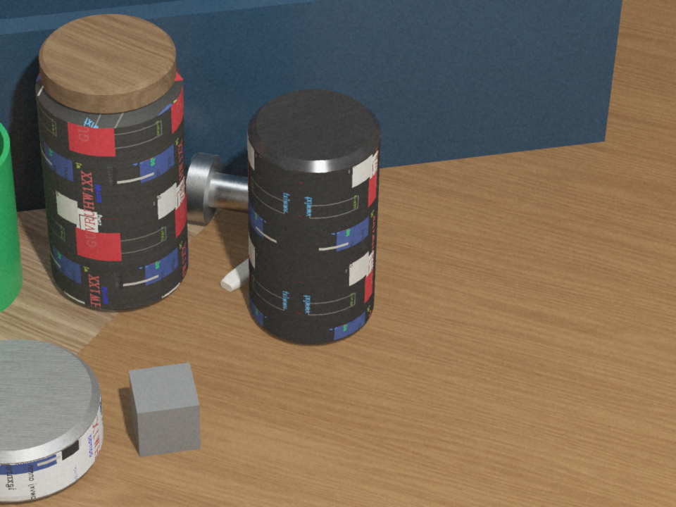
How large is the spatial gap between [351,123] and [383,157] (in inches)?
6.48

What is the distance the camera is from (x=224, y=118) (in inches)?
47.66

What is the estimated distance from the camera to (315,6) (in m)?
1.175

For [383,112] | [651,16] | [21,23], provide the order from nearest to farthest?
[21,23] → [383,112] → [651,16]

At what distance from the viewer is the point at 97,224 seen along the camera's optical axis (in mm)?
1117

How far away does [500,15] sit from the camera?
1205mm

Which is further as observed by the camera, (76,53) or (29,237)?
(29,237)

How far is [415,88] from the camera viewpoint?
1.225 metres

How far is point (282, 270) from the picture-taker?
1113mm

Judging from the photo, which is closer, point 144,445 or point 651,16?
point 144,445

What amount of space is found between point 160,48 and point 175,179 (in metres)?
0.071

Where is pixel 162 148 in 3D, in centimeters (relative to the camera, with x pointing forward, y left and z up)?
(110.0, 8.8, 5.2)

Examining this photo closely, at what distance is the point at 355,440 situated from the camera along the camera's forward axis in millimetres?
1095

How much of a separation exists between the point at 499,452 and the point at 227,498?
138mm

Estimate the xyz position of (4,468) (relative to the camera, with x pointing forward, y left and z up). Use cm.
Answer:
(103.8, 15.7, -10.1)

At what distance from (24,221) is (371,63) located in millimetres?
210

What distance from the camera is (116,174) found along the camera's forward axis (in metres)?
1.096

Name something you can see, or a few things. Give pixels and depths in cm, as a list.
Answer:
- jar [113, 160]: 109.0 cm
